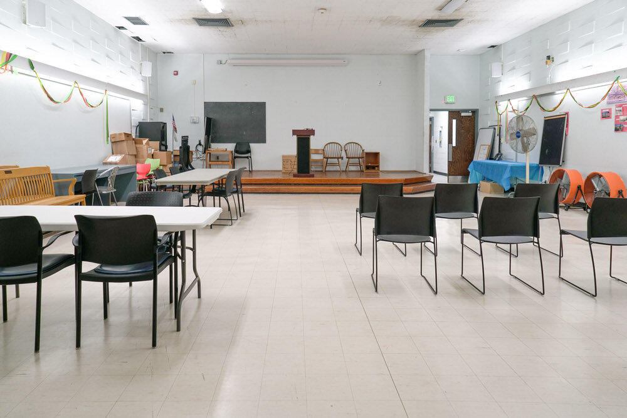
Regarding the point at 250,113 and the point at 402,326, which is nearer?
the point at 402,326

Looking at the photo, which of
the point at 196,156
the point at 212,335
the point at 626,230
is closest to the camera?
the point at 212,335

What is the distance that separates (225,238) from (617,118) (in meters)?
6.43

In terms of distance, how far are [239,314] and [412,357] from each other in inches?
48.2

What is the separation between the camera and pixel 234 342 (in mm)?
2727

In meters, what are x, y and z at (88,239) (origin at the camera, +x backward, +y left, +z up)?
(-2.61, 1.25, -0.17)

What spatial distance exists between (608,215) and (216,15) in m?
7.78

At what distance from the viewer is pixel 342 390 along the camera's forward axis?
2188mm

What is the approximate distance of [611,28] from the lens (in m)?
7.43

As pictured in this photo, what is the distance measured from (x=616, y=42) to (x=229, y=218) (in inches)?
260

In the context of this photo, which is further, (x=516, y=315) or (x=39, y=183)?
(x=39, y=183)

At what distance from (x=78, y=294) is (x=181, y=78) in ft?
36.1

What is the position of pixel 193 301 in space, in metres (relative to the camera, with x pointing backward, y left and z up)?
(-3.43, 0.88, -0.68)

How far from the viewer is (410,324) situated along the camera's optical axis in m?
3.00

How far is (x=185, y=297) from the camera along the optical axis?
11.6 feet

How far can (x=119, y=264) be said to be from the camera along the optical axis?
263 cm

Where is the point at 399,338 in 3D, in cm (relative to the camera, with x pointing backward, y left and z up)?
(-278, -51, -77)

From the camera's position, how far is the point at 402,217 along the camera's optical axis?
3834 mm

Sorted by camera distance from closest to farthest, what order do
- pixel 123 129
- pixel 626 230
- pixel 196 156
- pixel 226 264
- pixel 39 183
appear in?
pixel 626 230 → pixel 226 264 → pixel 39 183 → pixel 123 129 → pixel 196 156

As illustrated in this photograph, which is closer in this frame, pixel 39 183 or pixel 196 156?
pixel 39 183

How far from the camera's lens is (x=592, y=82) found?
310 inches

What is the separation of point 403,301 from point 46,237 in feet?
14.7

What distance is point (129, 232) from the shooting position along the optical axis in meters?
2.58
